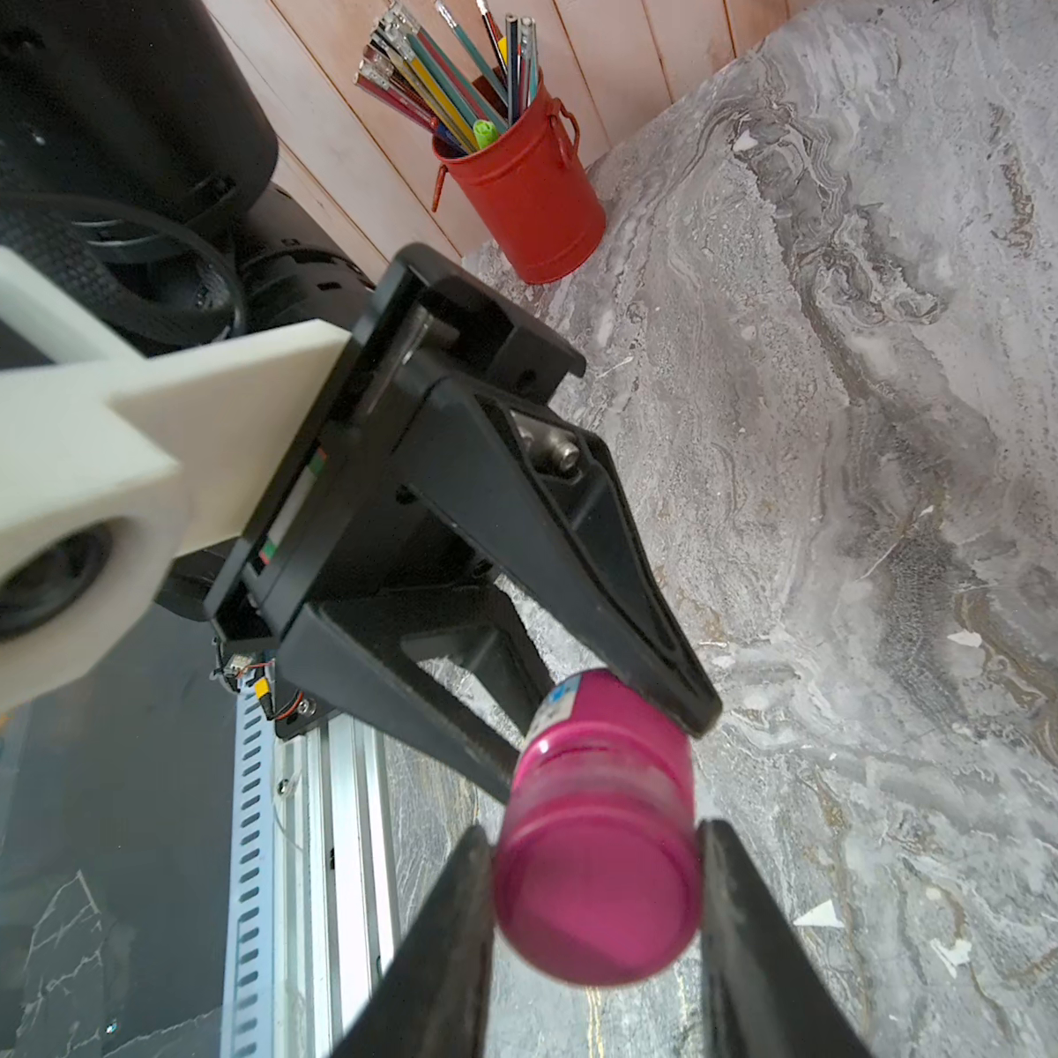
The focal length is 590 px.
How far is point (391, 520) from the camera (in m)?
0.131
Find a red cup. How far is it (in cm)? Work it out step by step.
Position in the image: (526, 189)
Edges: (481, 217), (581, 165)
Size in pixels = √((581 − 481)² + (217 − 165)²) = 113 px
Real size ≈ 8.6 cm
Distance from the camera = focal length × real size ÷ size in pixels = 590 × 8.6 ÷ 113 = 44.9 cm
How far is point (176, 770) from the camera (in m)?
0.464
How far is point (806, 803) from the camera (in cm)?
27.2
